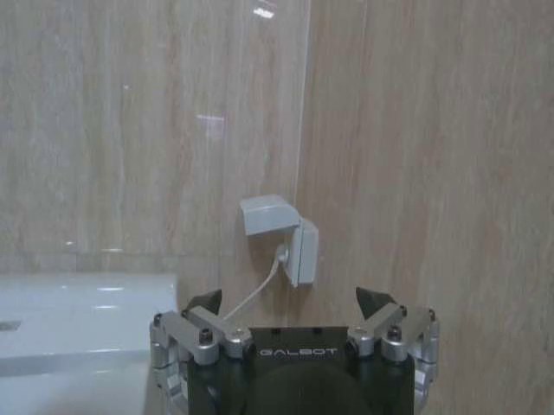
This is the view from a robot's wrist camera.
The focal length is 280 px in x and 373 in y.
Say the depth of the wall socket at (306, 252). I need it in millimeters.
497 millimeters
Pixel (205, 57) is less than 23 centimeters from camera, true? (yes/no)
no
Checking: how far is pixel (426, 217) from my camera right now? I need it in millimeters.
261 millimeters
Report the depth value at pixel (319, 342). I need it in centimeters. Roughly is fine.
13 centimeters
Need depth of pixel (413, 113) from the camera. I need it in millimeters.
283 millimeters
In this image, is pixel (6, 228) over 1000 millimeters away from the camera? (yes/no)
no
